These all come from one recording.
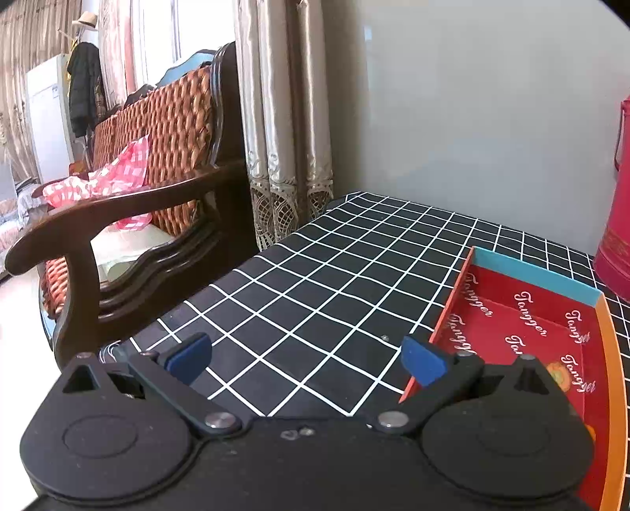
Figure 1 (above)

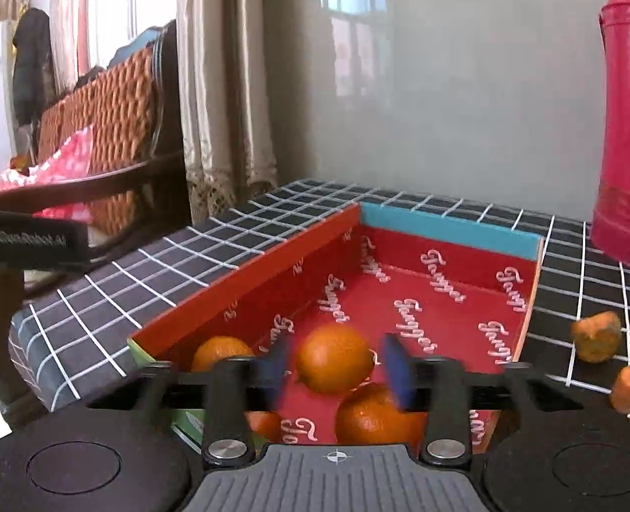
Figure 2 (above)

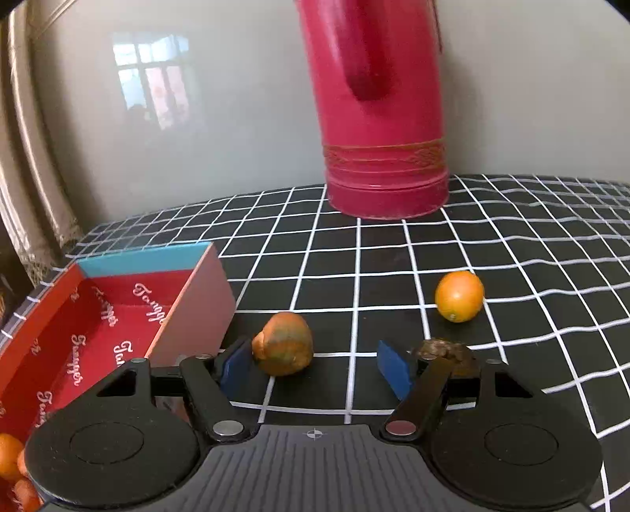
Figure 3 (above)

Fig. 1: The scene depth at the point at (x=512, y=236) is 40.5 cm.
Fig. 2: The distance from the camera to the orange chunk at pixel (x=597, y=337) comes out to 18.0 cm.
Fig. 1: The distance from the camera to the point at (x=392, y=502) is 3.6 cm.
